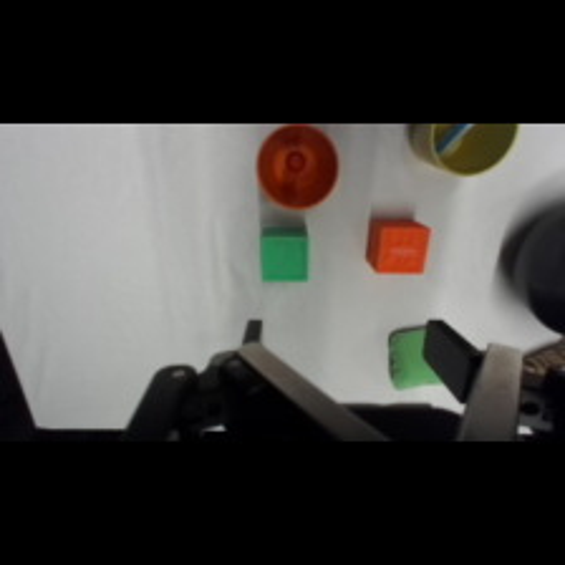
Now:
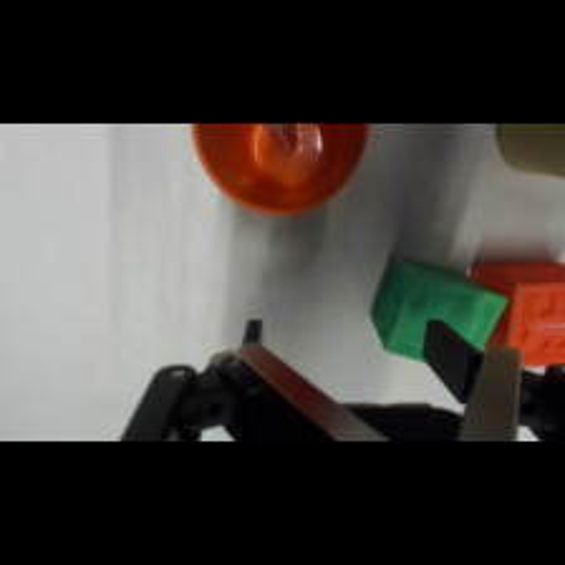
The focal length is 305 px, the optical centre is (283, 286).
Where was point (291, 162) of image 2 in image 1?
[299, 174]
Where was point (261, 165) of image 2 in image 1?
[282, 178]
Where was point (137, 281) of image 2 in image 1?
[214, 256]
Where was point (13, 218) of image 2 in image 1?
[136, 229]
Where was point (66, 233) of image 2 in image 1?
[169, 233]
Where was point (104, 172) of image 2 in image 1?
[190, 194]
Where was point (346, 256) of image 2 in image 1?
[337, 223]
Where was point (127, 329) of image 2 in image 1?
[210, 287]
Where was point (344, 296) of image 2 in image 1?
[339, 248]
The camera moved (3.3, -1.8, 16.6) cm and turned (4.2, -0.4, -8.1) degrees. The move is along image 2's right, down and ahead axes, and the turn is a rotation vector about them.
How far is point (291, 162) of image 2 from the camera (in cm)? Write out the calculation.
Same point in image 1: (299, 174)
Lens distortion: small
Corrected for the turn = (299, 174) rotated by (-4.2, 0.4, 8.1) degrees = (314, 202)
Parallax in y = 202 - 162 = 40 px
Pixels from centre = 202 - 286 = -84 px
Depth = (focal length * move down - pixels from centre * move ahead) / parallax = (305 * (-1.8) - (-84) * 16.6) / 40 = (-549 - (-1394.4)) / 40 = 845.4 / 40 = 21.1 cm
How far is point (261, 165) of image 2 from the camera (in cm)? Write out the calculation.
Same point in image 1: (282, 178)
Lens distortion: small
Corrected for the turn = (282, 178) rotated by (-4.2, 0.4, 8.1) degrees = (297, 204)
Parallax in y = 204 - 165 = 39 px
Pixels from centre = 204 - 286 = -82 px
Depth = (focal length * move down - pixels from centre * move ahead) / parallax = (305 * (-1.8) - (-82) * 16.6) / 39 = (-549 - (-1361.2)) / 39 = 812.2 / 39 = 20.8 cm
